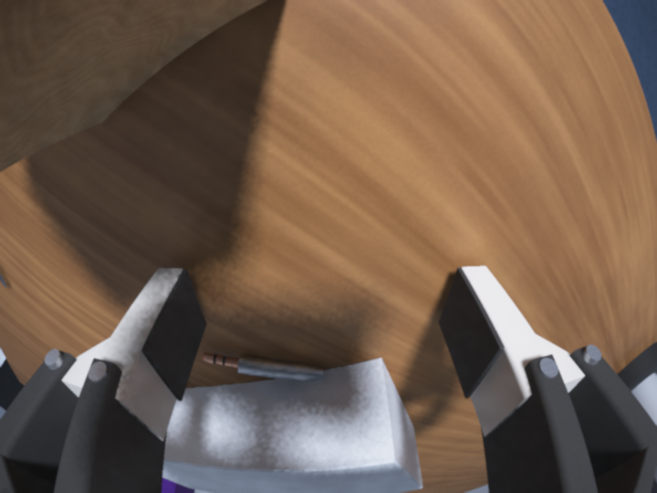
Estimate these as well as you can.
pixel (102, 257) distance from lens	7cm.
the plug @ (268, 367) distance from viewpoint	9cm.
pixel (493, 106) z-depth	5cm.
